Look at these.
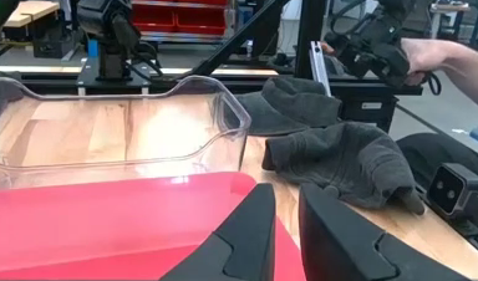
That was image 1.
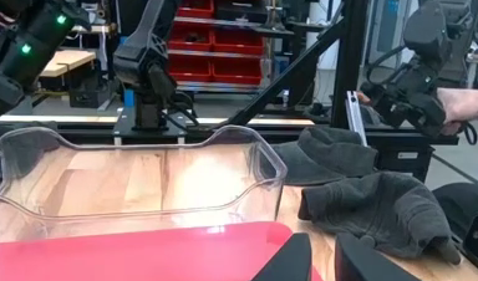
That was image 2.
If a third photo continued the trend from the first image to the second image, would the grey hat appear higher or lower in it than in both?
Lower
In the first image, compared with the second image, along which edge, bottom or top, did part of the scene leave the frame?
Top
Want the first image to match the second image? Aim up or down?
Up
